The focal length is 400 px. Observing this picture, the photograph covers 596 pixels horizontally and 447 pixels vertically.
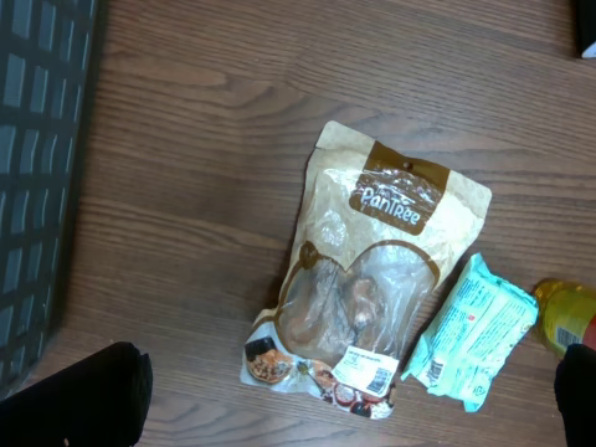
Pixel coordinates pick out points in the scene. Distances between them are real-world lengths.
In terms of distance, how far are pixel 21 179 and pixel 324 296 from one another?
0.693 feet

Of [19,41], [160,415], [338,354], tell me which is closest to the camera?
[19,41]

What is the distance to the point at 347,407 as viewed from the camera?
13.36 inches

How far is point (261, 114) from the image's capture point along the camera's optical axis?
0.342 metres

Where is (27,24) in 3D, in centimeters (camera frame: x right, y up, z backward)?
(-14.1, 10.5, -22.7)

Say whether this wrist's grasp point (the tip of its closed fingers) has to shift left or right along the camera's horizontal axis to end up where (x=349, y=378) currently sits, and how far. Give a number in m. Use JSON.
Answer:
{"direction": "right", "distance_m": 0.034}

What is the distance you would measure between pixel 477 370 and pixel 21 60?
38.5cm

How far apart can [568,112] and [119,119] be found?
0.384 m

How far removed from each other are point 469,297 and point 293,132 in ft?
0.663

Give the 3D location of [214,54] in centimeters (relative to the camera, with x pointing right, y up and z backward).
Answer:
(-6.8, 13.9, -33.9)

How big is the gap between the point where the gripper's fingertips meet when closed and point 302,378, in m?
0.257

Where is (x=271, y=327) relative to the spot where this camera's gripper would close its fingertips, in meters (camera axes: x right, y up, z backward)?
(-0.030, -0.050, -0.235)

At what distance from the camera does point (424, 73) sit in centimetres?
33.4

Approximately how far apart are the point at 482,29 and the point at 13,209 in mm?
365

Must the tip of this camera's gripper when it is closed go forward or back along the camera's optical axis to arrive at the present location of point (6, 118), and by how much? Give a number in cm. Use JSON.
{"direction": "forward", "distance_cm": 13.1}

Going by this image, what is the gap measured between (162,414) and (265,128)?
0.269 m

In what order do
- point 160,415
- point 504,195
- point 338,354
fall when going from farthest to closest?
point 160,415 → point 504,195 → point 338,354

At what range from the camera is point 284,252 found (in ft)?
1.157

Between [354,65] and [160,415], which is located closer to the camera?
[354,65]

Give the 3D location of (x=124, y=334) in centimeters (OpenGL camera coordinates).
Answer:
(-14.9, -9.7, -36.5)

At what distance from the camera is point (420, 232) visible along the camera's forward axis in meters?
0.333

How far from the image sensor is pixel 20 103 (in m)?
0.235

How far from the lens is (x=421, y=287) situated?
33.2 centimetres

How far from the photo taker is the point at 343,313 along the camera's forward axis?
0.320 meters

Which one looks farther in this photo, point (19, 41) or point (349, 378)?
point (349, 378)

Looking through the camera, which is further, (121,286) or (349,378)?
(121,286)

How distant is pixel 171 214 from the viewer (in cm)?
35.3
